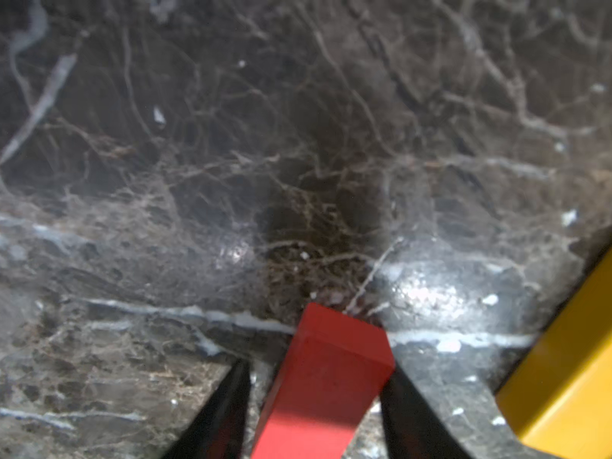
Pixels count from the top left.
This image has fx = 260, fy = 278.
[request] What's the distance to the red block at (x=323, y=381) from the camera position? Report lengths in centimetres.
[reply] 8.0 centimetres.
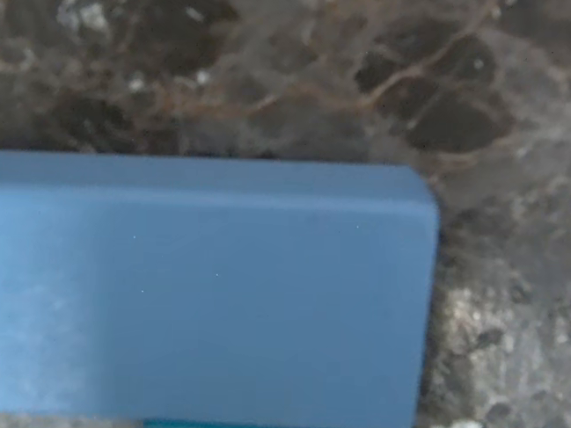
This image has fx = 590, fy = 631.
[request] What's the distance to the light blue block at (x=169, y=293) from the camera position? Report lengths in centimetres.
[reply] 6.7 centimetres.
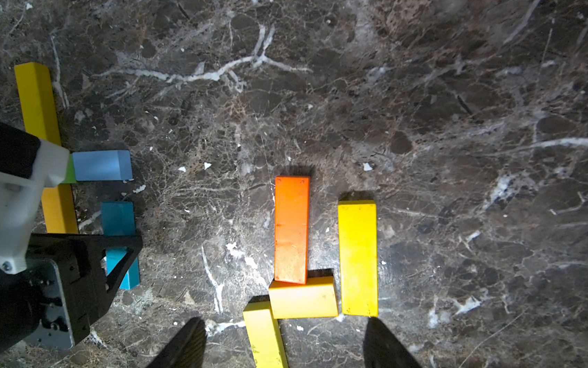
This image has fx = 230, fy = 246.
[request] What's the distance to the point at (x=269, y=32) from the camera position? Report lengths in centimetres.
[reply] 20.3 centimetres.
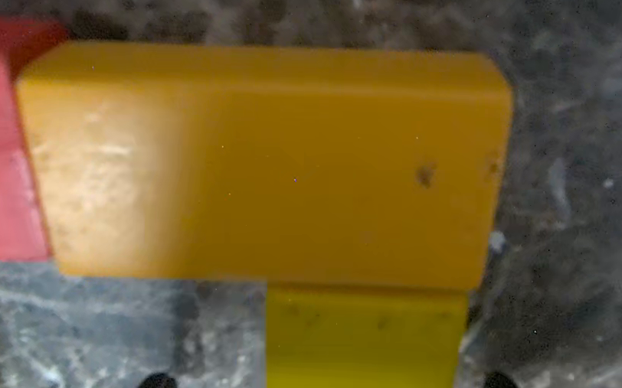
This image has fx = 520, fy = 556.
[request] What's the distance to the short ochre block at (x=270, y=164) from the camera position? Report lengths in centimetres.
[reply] 6.8 centimetres.
